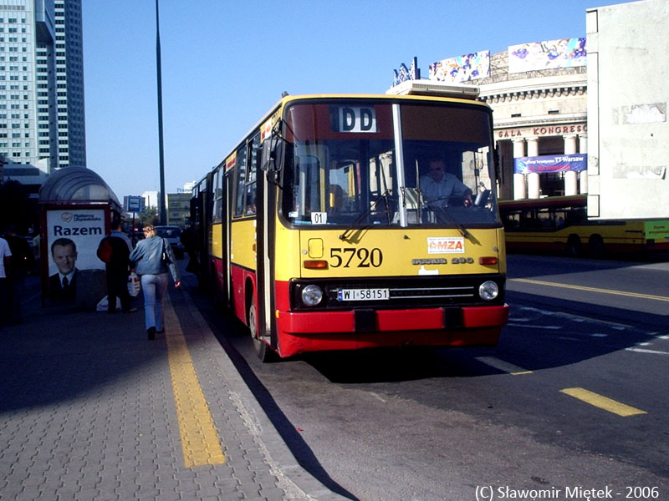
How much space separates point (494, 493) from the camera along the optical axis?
4.43 m

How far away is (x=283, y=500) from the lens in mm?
3934

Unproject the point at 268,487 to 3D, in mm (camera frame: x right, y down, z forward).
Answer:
(-397, 1415, 4141)

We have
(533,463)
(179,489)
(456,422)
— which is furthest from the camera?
(456,422)

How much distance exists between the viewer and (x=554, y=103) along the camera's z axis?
7038 centimetres

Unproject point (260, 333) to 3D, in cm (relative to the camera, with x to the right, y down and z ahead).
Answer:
(-86, 97, 808)

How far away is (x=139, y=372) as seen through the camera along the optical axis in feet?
25.3

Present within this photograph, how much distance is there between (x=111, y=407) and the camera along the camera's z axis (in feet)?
20.5

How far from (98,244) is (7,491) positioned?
1057 centimetres

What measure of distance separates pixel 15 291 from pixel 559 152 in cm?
7042

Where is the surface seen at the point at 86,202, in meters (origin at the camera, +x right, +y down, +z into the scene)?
(-5.09, -0.99, 14.25)

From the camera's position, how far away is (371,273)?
6801 mm

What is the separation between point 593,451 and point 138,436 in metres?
3.45

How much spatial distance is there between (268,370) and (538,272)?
16.8 m

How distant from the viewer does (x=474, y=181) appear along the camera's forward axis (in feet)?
24.1

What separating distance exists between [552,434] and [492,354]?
3548 mm

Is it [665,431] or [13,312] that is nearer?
[665,431]

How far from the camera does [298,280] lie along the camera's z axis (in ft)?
22.0

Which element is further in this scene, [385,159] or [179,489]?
[385,159]

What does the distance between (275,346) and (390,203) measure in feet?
6.35

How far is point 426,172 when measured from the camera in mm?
7098

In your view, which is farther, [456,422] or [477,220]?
[477,220]

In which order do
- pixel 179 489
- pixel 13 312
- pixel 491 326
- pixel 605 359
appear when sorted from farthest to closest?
pixel 13 312 → pixel 605 359 → pixel 491 326 → pixel 179 489
